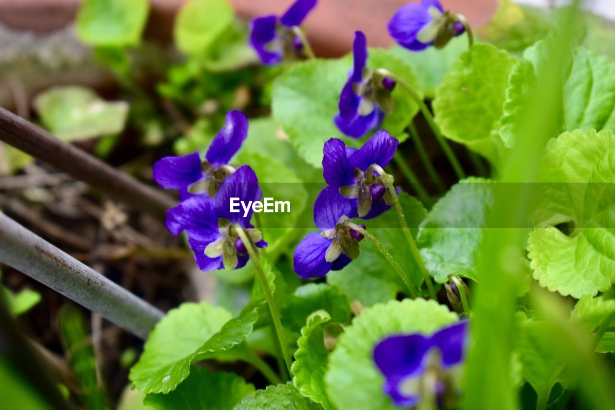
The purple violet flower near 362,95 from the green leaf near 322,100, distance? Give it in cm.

2.1 cm

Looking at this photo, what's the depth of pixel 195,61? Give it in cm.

Maybe 27.6 cm.

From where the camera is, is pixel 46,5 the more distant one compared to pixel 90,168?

yes

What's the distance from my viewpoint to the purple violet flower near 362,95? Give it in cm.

Estimated at 19.1 cm.

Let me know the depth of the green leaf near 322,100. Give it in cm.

21.0 cm, roughly.

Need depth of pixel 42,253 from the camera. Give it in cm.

Close to 16.0 cm.

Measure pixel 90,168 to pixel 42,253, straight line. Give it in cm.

It's about 4.5 cm.

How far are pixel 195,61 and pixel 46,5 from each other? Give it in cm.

4.9 cm or so.

